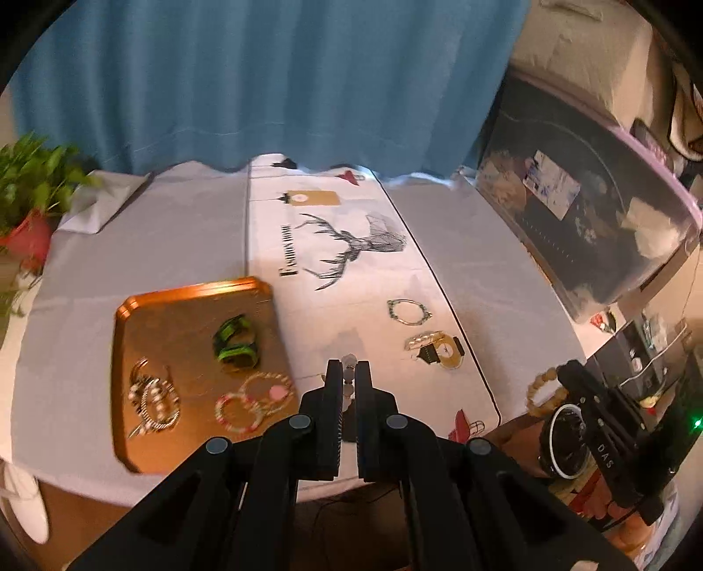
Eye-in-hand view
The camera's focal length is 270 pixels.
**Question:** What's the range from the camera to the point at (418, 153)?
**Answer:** roughly 60.1 cm

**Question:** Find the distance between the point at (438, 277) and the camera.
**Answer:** roughly 47.5 cm

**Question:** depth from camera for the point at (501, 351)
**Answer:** roughly 40.2 cm

